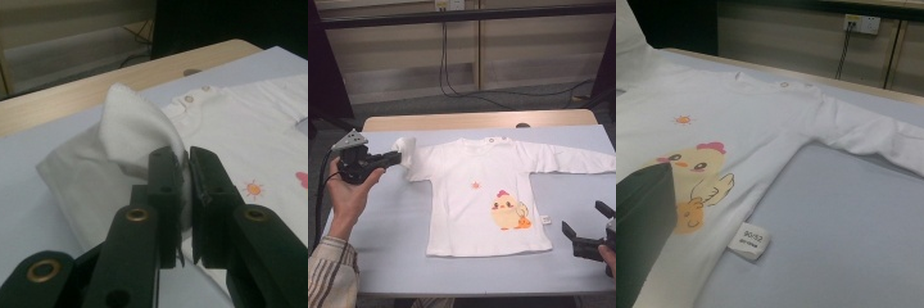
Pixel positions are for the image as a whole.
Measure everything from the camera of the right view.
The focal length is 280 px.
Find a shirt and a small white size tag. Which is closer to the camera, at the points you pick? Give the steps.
Shirt: at (721, 121), depth: about 32.8 cm
Small white size tag: at (750, 243), depth: about 18.1 cm
Comparison: 18.1 < 32.8
Closer: small white size tag
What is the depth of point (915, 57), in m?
1.340
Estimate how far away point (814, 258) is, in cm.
17.8
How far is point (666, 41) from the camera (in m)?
1.139
